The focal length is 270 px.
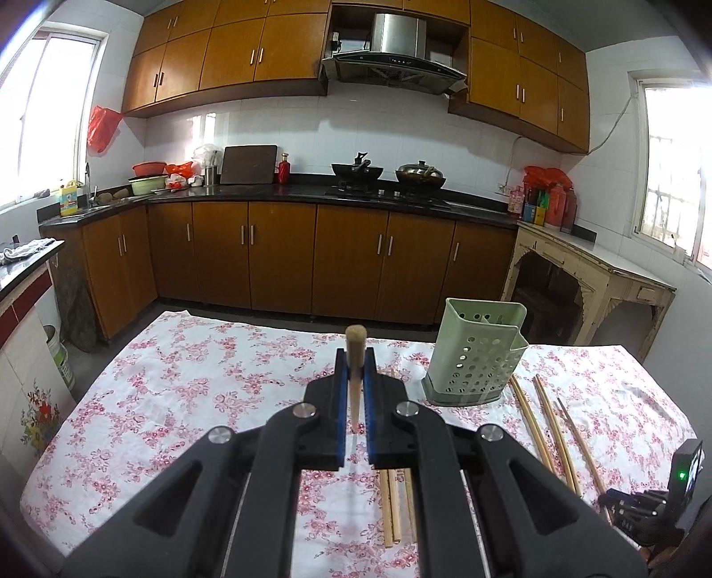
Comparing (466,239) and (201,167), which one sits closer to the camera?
(466,239)

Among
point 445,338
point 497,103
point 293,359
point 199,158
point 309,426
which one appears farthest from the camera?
point 199,158

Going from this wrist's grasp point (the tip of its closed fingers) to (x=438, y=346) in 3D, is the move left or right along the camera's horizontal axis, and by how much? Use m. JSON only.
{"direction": "right", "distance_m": 0.114}

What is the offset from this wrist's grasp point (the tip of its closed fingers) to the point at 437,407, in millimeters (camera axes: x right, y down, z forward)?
(117, 132, 221)

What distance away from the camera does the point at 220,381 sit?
0.345 m

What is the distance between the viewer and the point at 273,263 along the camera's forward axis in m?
1.506

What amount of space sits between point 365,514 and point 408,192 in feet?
5.563

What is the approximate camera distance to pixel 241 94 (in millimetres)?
1454

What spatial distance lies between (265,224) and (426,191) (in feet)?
3.251

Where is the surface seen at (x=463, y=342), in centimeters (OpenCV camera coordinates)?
(13.0, 6.3, 30.7)

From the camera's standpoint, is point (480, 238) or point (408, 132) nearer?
point (480, 238)

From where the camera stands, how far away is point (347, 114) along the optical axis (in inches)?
64.99

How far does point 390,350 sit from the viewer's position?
1.534 feet

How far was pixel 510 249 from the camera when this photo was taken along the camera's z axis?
57.65 inches

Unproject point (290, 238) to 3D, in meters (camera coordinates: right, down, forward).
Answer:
(-0.353, -0.282, 1.447)

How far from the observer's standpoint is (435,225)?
1420mm

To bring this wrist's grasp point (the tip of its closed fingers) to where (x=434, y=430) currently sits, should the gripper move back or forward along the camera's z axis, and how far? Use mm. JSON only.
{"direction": "back", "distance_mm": 68}

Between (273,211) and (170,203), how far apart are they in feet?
2.293

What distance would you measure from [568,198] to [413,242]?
134.3cm

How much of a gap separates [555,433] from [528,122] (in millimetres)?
1883

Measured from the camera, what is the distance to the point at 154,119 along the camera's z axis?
1.550 m

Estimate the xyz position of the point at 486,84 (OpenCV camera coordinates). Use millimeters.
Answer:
(829, -1303, 1210)

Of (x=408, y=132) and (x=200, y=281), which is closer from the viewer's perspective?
(x=200, y=281)

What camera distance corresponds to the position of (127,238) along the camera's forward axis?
119.2cm

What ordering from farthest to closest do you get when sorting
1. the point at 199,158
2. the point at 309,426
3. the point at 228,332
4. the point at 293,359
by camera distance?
1. the point at 199,158
2. the point at 228,332
3. the point at 293,359
4. the point at 309,426

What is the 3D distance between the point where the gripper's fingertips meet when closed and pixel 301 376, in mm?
281

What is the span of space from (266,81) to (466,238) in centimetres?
153.5
